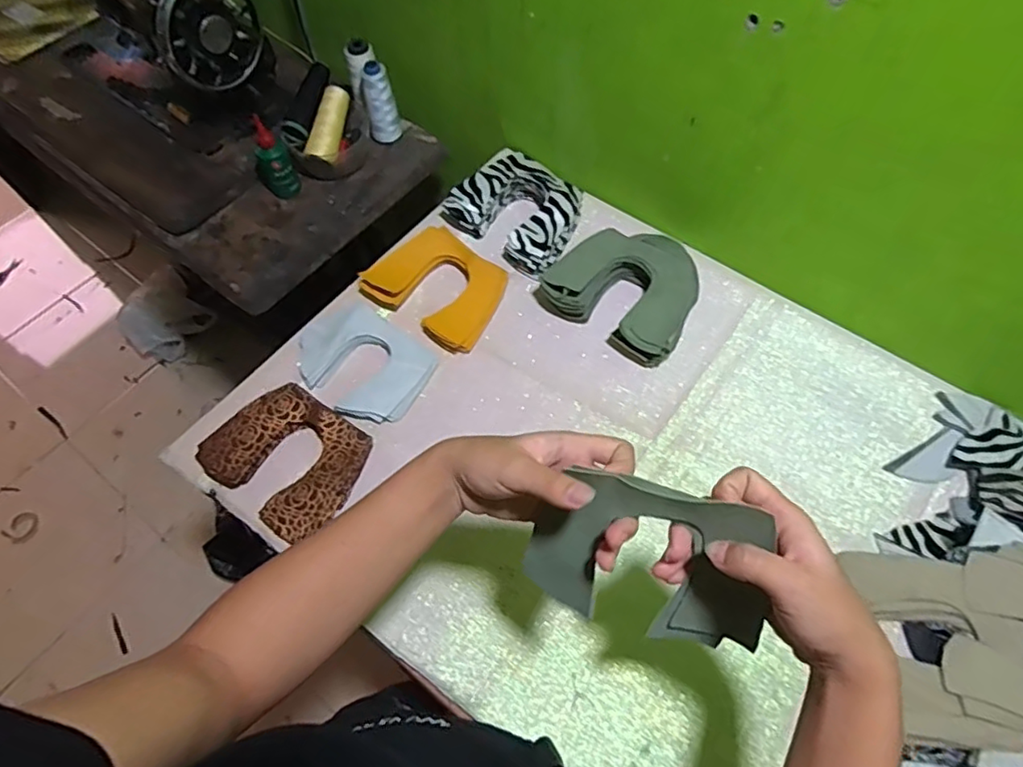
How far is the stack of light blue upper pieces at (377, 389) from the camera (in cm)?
70.1
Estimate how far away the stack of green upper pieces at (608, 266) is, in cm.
73.1
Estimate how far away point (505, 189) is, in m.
0.77
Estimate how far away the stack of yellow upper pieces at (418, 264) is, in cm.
74.7
